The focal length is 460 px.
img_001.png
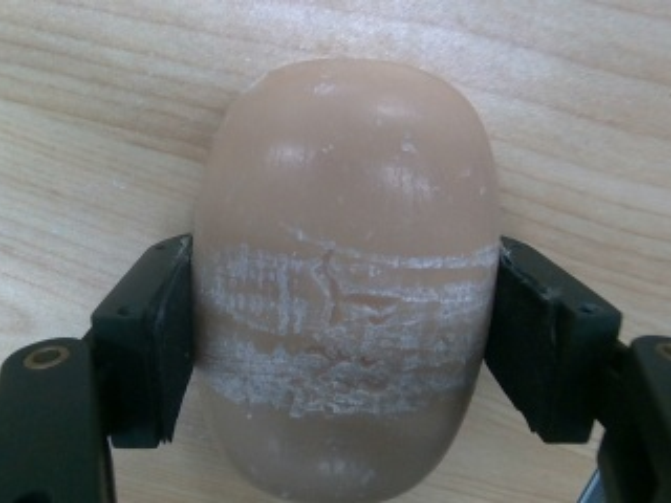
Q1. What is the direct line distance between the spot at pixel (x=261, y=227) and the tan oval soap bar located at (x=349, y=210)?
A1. 1.3 cm

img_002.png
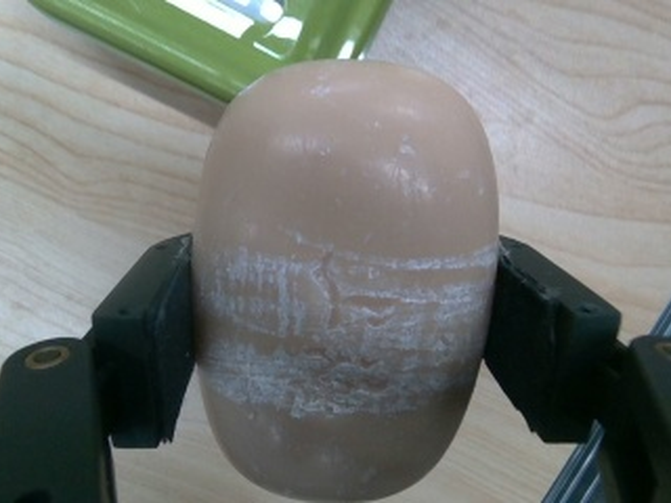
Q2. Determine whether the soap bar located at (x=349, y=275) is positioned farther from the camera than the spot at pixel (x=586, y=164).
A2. nope

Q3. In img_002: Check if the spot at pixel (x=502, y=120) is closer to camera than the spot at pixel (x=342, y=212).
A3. nope

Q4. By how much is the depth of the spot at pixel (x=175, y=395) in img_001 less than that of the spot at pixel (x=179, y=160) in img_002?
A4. 7.5 cm

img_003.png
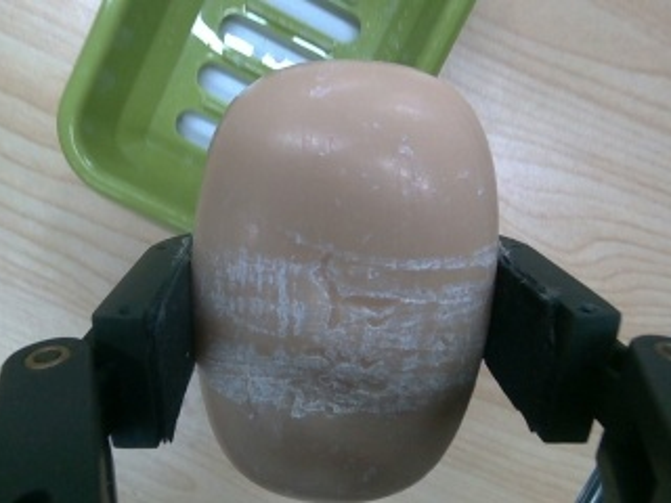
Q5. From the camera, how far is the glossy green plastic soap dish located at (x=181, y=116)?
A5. 14.8 cm

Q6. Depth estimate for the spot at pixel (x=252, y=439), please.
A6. 7.6 cm

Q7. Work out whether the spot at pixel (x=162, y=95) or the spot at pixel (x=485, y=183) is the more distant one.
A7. the spot at pixel (x=162, y=95)

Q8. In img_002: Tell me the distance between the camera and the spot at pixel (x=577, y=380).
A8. 7.1 cm

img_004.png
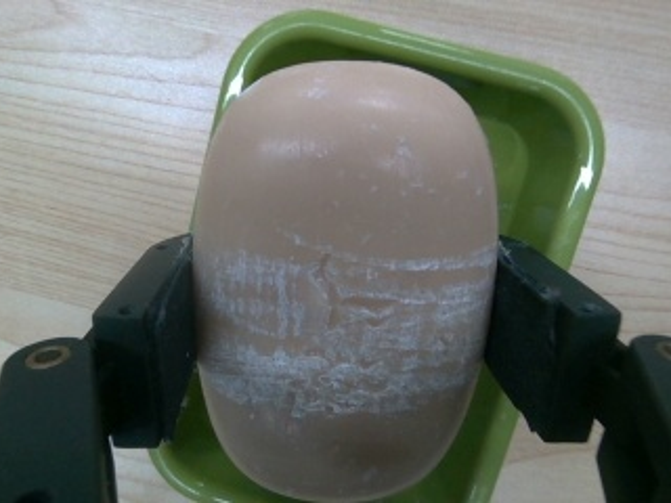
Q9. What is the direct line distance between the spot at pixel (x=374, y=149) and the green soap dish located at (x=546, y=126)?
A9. 7.0 cm

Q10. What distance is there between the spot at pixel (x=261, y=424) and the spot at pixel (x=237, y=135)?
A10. 4.6 cm

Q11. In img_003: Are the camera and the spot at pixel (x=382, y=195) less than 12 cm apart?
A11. yep

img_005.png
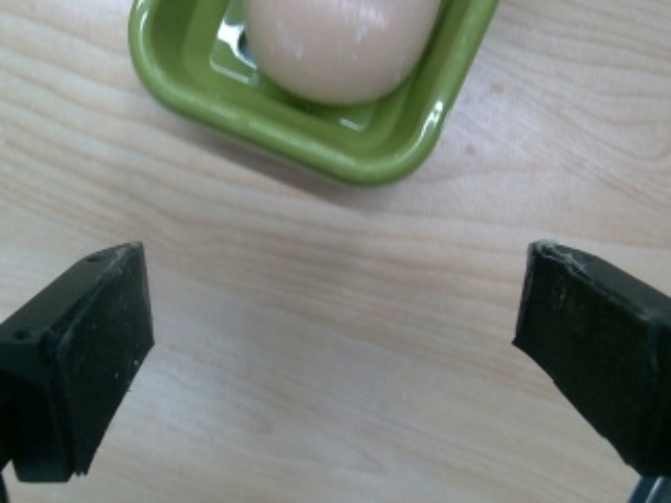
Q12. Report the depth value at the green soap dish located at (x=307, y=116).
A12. 15.0 cm

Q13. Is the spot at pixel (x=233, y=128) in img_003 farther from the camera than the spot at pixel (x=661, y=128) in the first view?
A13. nope

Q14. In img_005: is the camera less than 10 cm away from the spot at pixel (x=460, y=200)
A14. nope

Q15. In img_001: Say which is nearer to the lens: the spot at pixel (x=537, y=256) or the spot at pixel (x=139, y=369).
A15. the spot at pixel (x=139, y=369)

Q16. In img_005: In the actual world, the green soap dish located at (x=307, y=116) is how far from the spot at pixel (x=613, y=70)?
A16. 11.0 cm

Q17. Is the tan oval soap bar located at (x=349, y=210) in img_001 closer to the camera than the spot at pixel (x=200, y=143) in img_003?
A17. yep

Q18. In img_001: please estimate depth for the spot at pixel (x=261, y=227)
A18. 6.5 cm

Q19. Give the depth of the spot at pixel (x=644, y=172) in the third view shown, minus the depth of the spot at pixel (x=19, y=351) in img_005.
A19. 11.8 cm

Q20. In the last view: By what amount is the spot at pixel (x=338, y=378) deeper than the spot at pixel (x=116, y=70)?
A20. 2.5 cm

